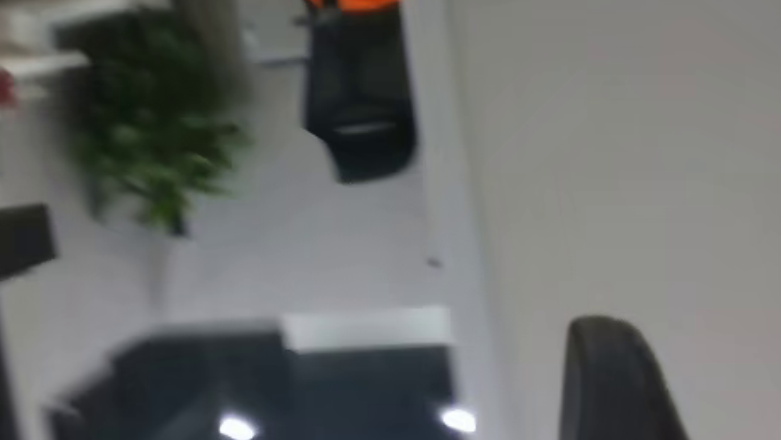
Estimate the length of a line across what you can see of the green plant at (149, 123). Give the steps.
True span ≈ 71.1 cm
Opposite edges: (76, 146), (228, 100)
Span in the image = √((228 − 76)² + (146 − 100)²) = 159 px
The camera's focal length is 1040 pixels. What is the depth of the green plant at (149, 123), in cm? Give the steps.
Depth = focal length × true span / span in the image = 1040 × 71.1 / 159 = 465.1 cm
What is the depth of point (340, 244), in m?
4.355
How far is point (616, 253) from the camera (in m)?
1.440
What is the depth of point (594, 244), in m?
1.451
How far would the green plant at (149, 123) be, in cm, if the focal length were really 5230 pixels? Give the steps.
Depth = focal length × true span / span in the image = 5230 × 71.1 / 159 = 2338.7 cm
